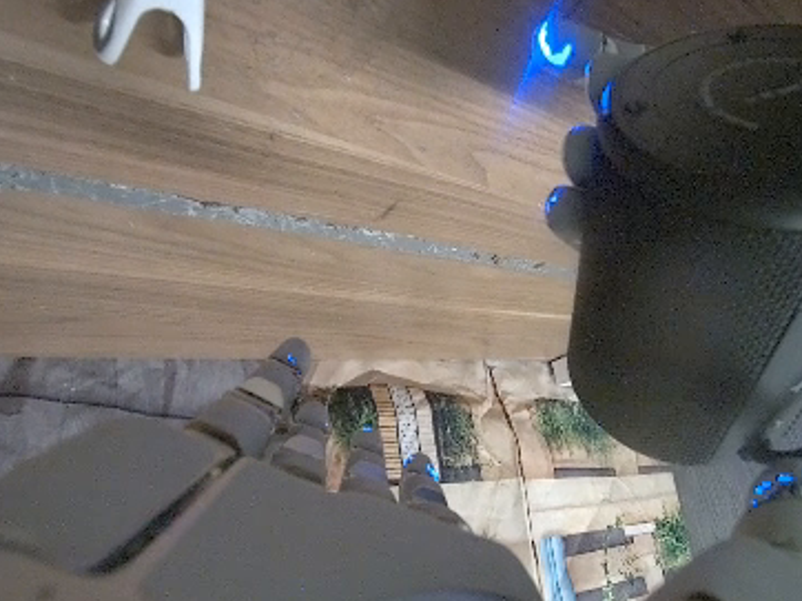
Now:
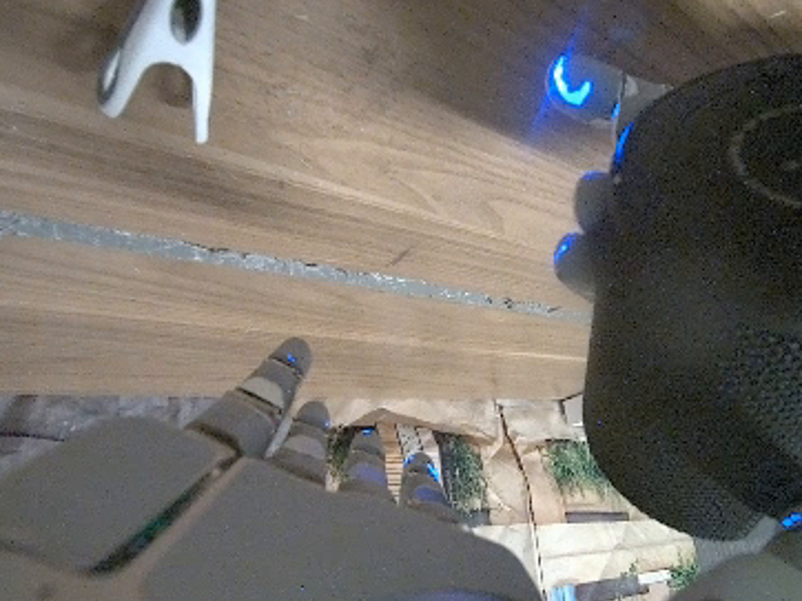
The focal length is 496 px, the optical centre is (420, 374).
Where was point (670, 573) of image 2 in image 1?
[654, 525]
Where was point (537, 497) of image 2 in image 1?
[526, 454]
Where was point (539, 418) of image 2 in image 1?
[528, 378]
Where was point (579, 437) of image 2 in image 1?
[568, 397]
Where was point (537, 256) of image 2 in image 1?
[521, 209]
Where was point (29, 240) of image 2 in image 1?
[28, 195]
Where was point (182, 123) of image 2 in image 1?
[175, 72]
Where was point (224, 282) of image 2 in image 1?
[218, 238]
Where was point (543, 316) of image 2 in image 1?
[530, 272]
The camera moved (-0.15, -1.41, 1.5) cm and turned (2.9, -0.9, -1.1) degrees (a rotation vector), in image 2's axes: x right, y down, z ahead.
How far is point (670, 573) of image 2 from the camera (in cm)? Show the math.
In image 1: (654, 525)
Lens distortion: small, but non-square pixels can throw off triangulation
Depth ≈ 90.6 cm
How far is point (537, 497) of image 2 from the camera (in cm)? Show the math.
In image 1: (526, 454)
Lens distortion: small, but non-square pixels can throw off triangulation
Depth ≈ 73.7 cm
